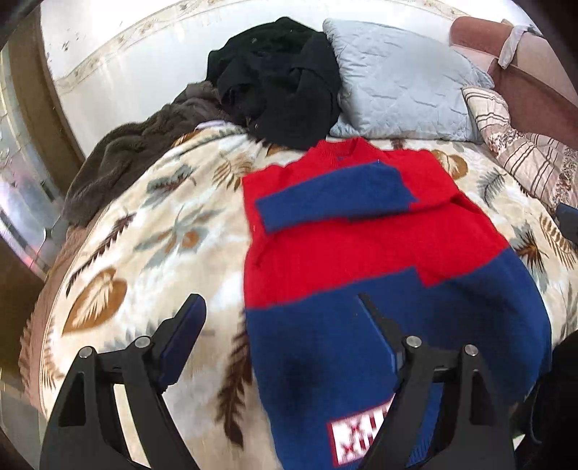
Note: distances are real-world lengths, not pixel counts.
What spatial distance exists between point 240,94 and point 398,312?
0.576 m

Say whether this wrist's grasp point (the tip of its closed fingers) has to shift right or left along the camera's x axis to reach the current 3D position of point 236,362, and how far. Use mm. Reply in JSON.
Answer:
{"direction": "left", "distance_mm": 40}

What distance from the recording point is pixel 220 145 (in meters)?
0.515

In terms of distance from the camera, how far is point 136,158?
19.48 inches

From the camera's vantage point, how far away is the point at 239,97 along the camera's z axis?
1.614ft

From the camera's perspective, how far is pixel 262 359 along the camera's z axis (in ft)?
0.575

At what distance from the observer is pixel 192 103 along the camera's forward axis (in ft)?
1.842

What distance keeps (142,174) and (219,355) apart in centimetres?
50.7

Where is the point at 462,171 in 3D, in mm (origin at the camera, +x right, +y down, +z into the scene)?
(413, -146, 353)

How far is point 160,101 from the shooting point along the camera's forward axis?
2.316ft

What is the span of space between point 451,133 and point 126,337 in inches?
32.43

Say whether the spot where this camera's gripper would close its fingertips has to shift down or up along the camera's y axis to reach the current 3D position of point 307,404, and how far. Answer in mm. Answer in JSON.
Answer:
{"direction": "down", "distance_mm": 102}

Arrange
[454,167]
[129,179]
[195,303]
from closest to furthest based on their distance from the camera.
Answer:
1. [195,303]
2. [454,167]
3. [129,179]

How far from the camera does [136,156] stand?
0.495 meters

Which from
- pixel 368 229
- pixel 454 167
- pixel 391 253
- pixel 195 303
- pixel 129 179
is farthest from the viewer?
pixel 129 179

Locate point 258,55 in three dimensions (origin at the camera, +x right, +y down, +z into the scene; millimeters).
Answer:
(-59, -531, 490)

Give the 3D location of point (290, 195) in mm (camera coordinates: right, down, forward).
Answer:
(18, -56, 303)

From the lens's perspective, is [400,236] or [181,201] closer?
[400,236]

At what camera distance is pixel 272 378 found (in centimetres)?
16.2

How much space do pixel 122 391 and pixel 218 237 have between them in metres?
0.245

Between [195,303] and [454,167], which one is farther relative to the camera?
[454,167]

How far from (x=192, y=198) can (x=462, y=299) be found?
1.486 feet

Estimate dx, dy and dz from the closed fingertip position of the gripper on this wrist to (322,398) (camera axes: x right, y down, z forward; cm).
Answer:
(3.6, 9.8, 1.5)

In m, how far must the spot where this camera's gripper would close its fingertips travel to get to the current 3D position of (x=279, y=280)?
0.105

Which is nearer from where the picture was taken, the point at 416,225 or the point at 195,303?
the point at 195,303

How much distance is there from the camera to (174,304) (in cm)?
23.1

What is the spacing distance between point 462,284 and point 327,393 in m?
0.194
